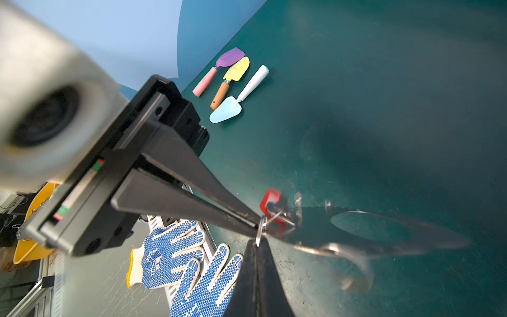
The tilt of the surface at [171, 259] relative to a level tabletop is 1°.
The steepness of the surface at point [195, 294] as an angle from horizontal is 4°.
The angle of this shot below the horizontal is 58°.
